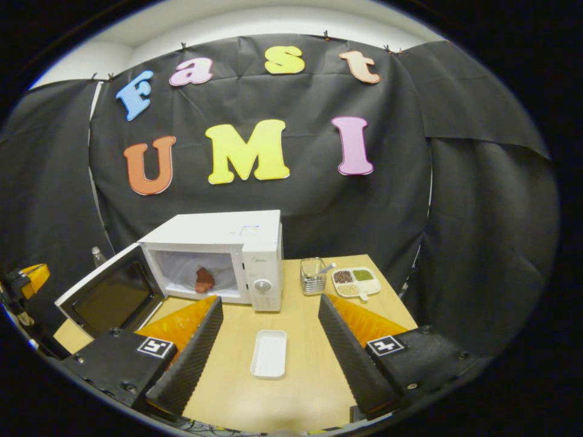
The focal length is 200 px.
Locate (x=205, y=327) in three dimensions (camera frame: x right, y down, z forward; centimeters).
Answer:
(-4.8, 7.4, 8.9)

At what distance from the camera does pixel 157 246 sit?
0.431m

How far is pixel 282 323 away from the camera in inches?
17.51

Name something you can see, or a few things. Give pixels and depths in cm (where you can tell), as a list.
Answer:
- white rectangular tray (269, 353): 33.0 cm
- wooden table (298, 363): 31.1 cm
- turntable plate (220, 282): 54.2 cm
- small wire basket (313, 276)
- microwave oven (231, 255): 43.5 cm

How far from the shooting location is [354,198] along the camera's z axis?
83.5 centimetres

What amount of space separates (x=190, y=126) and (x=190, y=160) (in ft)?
0.612

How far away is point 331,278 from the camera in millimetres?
638

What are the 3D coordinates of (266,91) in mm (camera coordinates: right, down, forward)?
(-87, -650, 694)

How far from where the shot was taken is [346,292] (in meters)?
0.546

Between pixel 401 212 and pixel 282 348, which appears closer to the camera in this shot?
pixel 282 348

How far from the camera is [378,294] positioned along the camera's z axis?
52.9 cm

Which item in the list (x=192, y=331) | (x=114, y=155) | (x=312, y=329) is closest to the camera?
(x=192, y=331)

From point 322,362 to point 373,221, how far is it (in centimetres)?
72.0

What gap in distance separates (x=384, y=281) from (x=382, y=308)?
0.140m

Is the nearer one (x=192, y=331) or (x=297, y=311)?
(x=192, y=331)

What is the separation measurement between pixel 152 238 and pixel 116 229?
72.7 cm

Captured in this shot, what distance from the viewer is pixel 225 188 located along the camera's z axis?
813 mm

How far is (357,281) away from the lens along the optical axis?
594 mm
